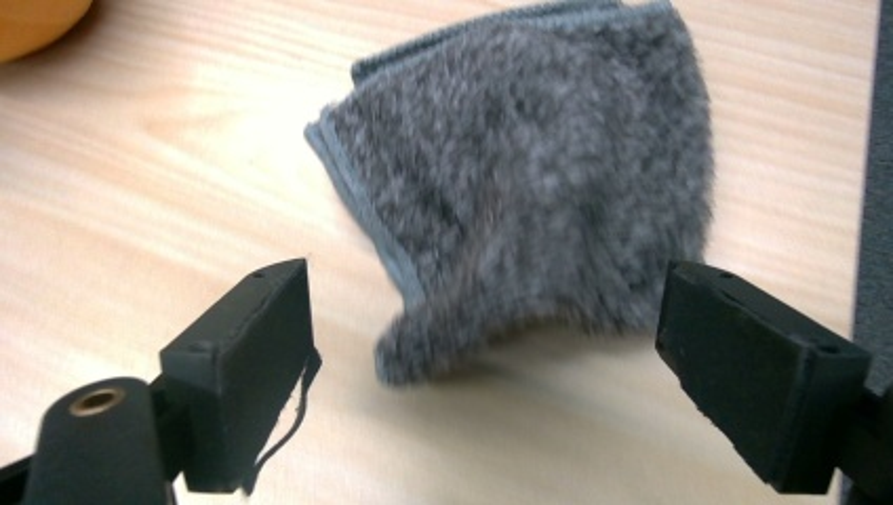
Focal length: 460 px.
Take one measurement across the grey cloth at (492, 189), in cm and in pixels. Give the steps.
Actual size ≈ 14.4 cm
Edge pixels: (356, 219), (710, 142)
Size in pixels = √((710 - 356)² + (219 - 142)²) = 362 px
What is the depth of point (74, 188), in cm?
20.1
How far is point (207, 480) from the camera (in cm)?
6.7
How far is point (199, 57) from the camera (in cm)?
22.4
